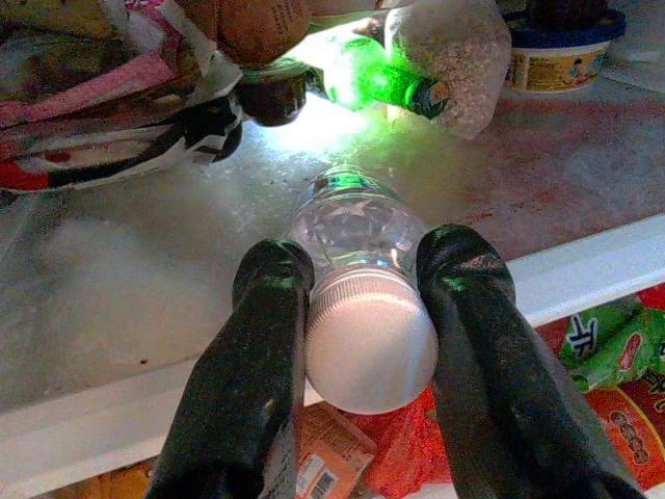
Distance from the spot at pixel (127, 152) to the spot at pixel (323, 179), in centimeters?
Answer:
13.8 centimetres.
Distance of the spot at pixel (484, 319) from the lens, in centimeters?
Answer:
6.9 centimetres.
What's the distance between the spot at pixel (278, 147) and the spot at pixel (459, 473), in centimeters?
Answer:
29.1 centimetres.
